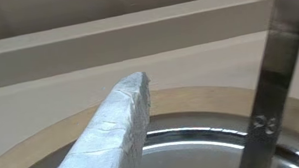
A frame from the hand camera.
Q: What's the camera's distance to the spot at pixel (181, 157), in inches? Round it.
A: 7 in
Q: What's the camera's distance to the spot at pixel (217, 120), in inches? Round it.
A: 8 in
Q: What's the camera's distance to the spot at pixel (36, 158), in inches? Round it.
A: 8 in
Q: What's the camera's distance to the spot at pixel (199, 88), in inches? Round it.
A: 8 in
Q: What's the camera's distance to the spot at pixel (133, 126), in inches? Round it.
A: 4 in
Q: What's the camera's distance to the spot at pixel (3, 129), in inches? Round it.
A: 9 in
